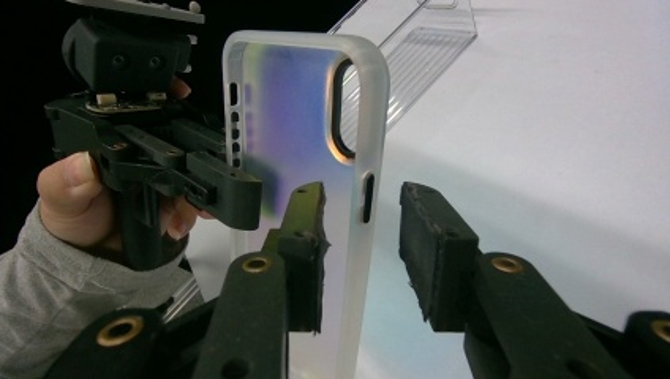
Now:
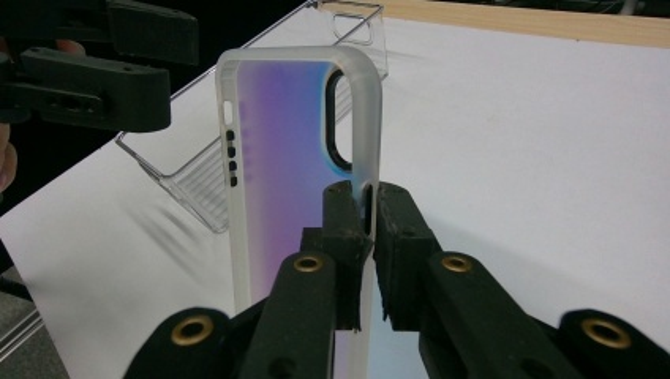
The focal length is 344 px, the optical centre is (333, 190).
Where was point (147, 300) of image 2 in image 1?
hidden
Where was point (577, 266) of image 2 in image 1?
out of view
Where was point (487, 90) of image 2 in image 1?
[599, 36]
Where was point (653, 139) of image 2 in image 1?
out of view
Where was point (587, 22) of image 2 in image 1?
out of view
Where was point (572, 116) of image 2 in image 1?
out of view
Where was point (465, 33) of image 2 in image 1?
out of view
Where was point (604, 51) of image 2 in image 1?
out of view
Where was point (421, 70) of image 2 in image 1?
[515, 24]
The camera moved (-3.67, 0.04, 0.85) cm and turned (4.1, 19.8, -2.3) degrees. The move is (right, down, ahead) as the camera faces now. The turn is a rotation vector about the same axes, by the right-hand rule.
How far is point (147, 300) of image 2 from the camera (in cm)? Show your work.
Same point in image 1: hidden, so can't triangulate
Depth ≈ 26.2 cm
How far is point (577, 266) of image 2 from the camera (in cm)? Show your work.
Same point in image 1: out of view, so can't triangulate
Depth ≈ 20.6 cm
